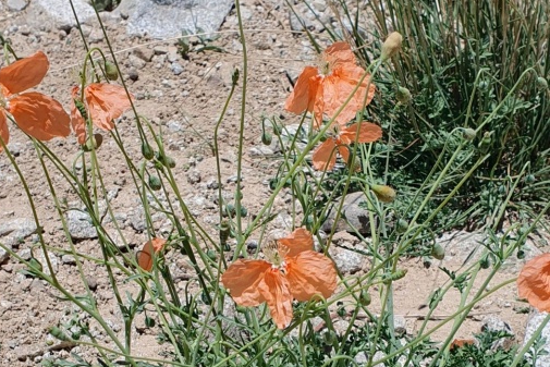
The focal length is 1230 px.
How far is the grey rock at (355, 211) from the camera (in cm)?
87.0
